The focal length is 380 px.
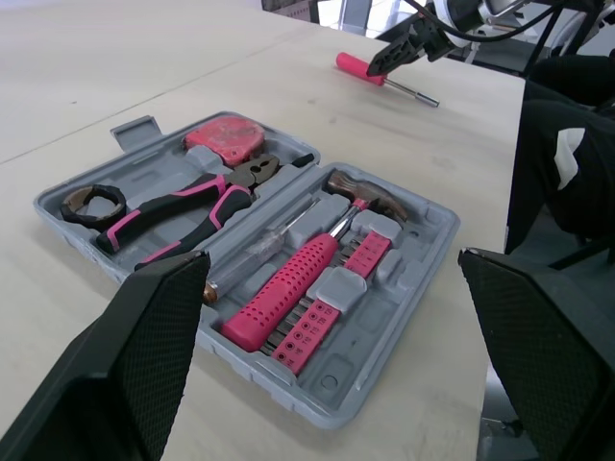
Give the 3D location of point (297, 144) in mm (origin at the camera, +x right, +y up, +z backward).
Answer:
(-11, 82, -349)

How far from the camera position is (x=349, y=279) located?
0.234 metres

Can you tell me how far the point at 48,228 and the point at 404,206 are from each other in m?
0.266

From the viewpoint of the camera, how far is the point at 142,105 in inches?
16.42

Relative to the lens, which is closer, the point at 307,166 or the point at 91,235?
the point at 91,235

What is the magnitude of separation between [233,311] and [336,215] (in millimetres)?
111

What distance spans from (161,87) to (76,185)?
0.776 ft

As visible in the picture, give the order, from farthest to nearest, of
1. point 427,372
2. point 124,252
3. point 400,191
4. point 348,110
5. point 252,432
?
1. point 348,110
2. point 400,191
3. point 124,252
4. point 427,372
5. point 252,432

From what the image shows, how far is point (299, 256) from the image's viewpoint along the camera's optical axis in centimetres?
24.4

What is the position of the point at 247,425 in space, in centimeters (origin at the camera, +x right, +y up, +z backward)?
(-3.0, -9.3, -18.0)

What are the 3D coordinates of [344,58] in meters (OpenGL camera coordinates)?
(0.054, 0.267, -0.567)

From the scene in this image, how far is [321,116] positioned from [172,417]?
1.359ft

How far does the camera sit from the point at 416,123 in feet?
1.536

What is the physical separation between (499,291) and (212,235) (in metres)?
0.196

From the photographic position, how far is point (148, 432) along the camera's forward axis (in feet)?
0.215

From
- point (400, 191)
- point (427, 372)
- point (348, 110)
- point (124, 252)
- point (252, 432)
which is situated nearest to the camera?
point (252, 432)

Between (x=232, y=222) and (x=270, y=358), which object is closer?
(x=270, y=358)

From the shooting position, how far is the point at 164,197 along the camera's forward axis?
0.269 meters

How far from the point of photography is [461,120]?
1.628 ft

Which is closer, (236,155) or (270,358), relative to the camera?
(270,358)

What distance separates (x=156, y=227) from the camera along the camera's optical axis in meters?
0.260

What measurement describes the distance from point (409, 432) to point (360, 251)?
0.113 metres

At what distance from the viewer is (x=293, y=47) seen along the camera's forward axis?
632 millimetres
